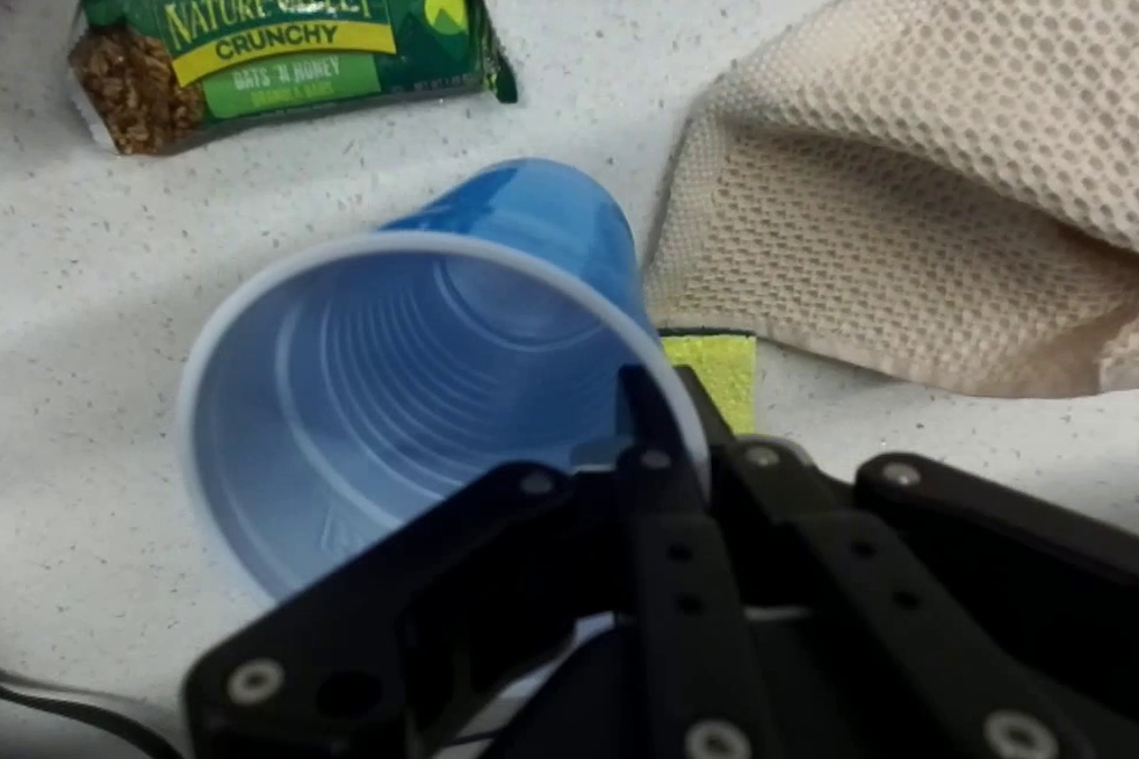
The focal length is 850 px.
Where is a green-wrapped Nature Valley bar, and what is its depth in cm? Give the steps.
Position in the image: (216, 52)
Edge pixels: (72, 72), (486, 12)
Apparent size = √((486 − 72)² + (72 − 12)²) = 418 px
Real size ≈ 12.6 cm
Depth = focal length × real size / apparent size = 850 × 12.6 / 418 = 25.6 cm
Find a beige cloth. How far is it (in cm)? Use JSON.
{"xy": [954, 209], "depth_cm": 27.3}
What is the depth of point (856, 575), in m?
0.09
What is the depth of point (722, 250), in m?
0.29
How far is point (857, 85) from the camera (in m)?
0.24
